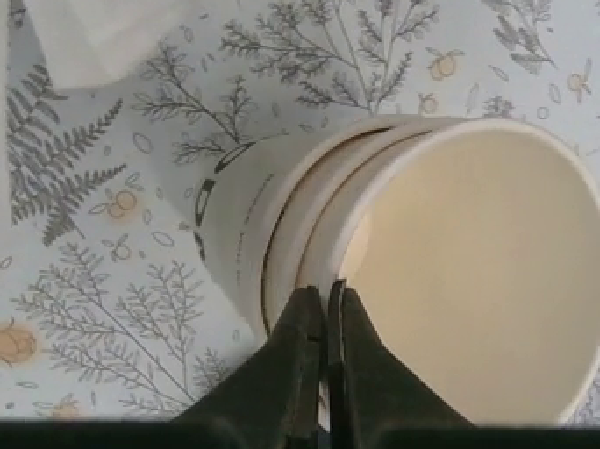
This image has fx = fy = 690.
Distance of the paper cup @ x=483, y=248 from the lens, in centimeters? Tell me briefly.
The range from the camera to the paper cup @ x=483, y=248 is 20.4 cm.
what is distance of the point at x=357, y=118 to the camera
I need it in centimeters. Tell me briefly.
The point at x=357, y=118 is at a depth of 32.3 cm.
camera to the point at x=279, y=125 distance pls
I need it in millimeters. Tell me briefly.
Relative to the camera, the point at x=279, y=125 sits at a depth of 314 mm.
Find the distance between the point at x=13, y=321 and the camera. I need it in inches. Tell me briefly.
The point at x=13, y=321 lies at roughly 12.3 in from the camera.
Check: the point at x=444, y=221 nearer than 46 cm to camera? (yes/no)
yes
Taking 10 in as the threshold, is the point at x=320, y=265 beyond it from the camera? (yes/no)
no
